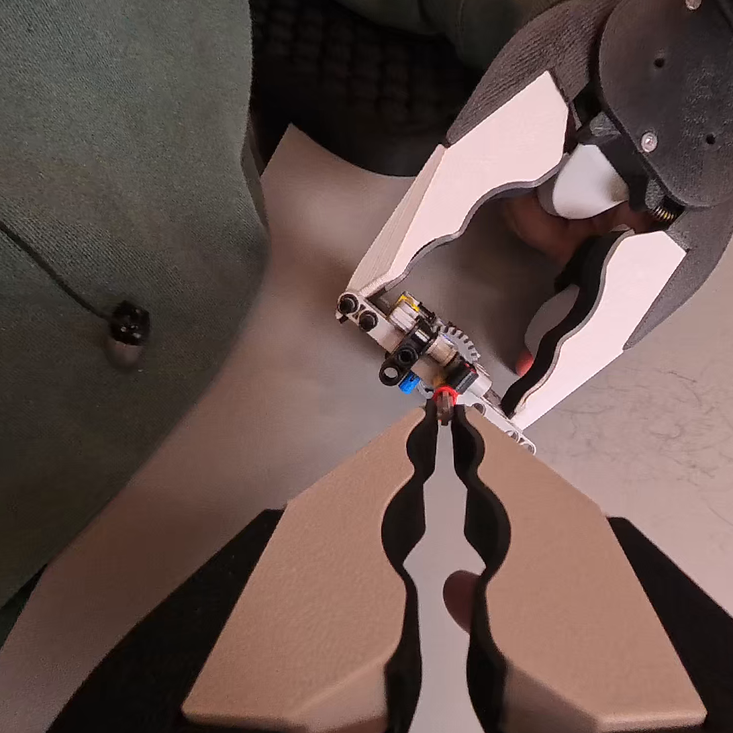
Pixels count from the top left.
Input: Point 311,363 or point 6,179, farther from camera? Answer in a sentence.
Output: It's point 311,363.
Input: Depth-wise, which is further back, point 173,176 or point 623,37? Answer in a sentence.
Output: It would be point 173,176.
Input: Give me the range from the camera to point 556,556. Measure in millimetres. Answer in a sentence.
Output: It's roughly 78 millimeters from the lens.
